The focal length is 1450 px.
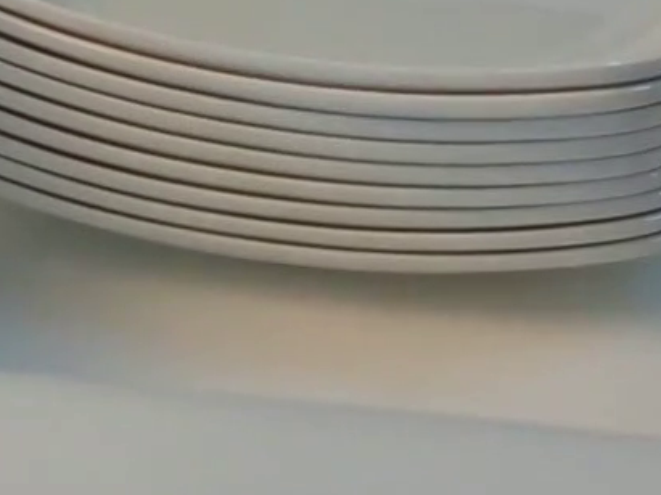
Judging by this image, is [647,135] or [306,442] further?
[647,135]

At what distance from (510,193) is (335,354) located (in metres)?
0.064

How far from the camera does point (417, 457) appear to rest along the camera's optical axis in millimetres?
154

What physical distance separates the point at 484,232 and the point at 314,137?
0.054 m

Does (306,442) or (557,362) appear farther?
(557,362)

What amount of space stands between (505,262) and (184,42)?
107 mm

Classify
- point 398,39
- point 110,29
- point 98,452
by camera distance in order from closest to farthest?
1. point 98,452
2. point 110,29
3. point 398,39

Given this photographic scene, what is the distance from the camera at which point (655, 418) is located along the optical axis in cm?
38.8

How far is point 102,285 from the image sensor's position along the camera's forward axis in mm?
414

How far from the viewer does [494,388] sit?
15.44 inches

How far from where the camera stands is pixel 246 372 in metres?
0.386

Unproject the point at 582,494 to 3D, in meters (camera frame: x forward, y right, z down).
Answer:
(0.151, 0.025, 0.025)

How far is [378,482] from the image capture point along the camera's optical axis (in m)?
0.151

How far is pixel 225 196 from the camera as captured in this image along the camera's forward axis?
389 mm

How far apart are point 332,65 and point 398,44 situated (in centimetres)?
6.0

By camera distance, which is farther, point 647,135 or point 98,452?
point 647,135

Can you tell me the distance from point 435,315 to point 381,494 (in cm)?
27.0

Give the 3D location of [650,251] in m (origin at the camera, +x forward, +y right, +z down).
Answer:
(0.412, 0.088, 0.001)

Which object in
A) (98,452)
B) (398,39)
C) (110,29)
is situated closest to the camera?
(98,452)

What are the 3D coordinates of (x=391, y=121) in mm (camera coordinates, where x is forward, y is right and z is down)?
(370, 15, -32)

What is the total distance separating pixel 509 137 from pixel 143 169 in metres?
0.096

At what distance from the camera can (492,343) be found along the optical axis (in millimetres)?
409

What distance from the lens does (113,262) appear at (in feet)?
1.392
